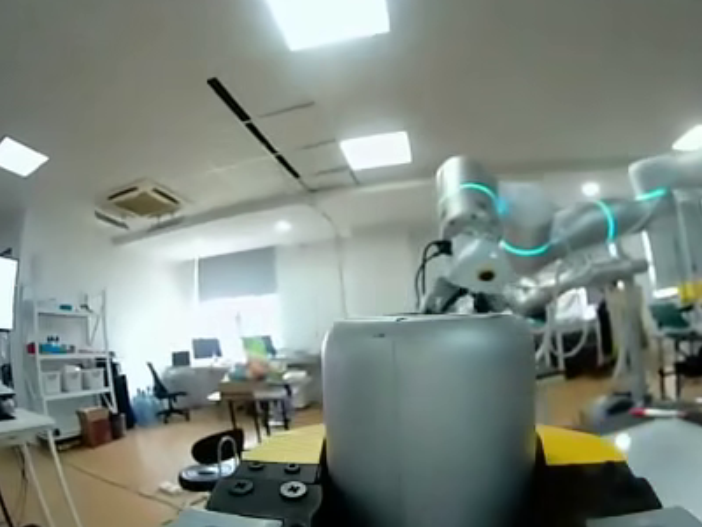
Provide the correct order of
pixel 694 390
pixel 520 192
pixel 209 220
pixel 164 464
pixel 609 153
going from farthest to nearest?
pixel 209 220 > pixel 609 153 > pixel 164 464 > pixel 694 390 > pixel 520 192

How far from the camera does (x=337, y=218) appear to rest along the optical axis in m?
4.780

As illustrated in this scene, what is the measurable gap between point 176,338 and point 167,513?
149.56 inches

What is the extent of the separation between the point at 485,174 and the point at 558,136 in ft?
10.443

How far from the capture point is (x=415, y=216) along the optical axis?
4.943m

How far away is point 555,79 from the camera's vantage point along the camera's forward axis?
2219 mm

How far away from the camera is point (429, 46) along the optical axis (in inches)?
78.19

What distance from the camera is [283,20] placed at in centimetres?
162.3

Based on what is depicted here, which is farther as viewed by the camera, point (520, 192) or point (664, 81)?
point (664, 81)

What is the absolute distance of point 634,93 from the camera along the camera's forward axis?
2.188 m

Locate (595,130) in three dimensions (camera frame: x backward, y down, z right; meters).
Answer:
(-2.862, -1.332, 2.291)

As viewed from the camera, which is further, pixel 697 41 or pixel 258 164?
pixel 258 164

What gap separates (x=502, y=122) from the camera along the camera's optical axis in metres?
2.875

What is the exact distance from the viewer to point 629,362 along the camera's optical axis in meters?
1.752

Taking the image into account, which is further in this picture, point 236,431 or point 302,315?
point 302,315

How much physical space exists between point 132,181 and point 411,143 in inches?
109.45

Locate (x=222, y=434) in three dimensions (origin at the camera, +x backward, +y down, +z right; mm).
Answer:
(-1456, 730, -606)

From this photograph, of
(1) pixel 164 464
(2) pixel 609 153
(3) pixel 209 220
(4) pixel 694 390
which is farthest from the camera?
(3) pixel 209 220

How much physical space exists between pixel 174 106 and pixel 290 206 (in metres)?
2.125

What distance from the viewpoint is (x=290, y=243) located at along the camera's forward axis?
5226mm

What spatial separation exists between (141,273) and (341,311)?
9.960 feet

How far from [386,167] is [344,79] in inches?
60.33

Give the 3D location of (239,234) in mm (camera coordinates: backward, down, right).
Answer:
(-4952, -390, -1545)
